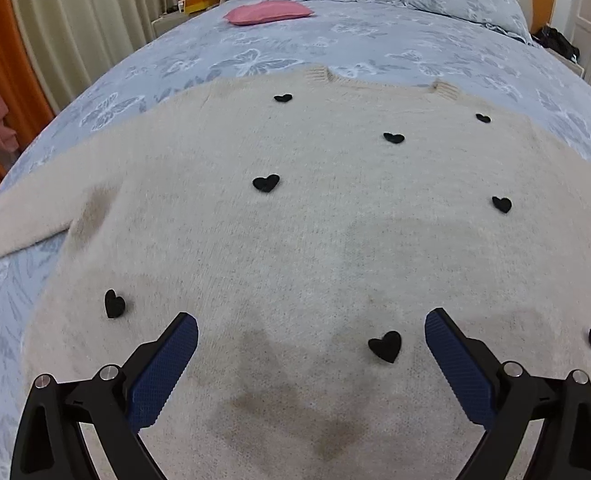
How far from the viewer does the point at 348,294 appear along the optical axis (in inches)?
5.87

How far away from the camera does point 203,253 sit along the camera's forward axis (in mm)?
168

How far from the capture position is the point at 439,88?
10.97 inches

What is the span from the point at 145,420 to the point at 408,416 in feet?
0.374

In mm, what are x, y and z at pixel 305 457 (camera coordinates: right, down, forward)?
(3, 102, 102)

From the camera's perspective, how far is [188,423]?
11.2 centimetres

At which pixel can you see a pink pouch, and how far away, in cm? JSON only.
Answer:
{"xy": [266, 12], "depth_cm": 57.3}

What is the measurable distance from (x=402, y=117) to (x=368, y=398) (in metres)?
0.249

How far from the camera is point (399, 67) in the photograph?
1.138 feet

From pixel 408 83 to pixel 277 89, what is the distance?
0.177m

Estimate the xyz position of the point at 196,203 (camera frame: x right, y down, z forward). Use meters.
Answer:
(-0.072, -0.026, 0.192)

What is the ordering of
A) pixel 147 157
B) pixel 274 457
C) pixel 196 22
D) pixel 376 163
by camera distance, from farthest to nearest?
pixel 196 22 → pixel 147 157 → pixel 376 163 → pixel 274 457

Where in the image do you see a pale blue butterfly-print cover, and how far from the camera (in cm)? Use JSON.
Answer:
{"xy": [355, 39], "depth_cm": 44.6}

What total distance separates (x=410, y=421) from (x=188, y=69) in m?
0.540

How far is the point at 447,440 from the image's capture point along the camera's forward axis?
0.097 meters

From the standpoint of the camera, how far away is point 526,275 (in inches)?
5.51

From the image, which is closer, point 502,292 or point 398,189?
point 502,292

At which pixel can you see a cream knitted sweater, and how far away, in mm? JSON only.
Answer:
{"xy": [310, 231], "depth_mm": 174}

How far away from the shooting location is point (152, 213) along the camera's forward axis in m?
0.188

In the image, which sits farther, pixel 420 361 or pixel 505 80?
pixel 505 80
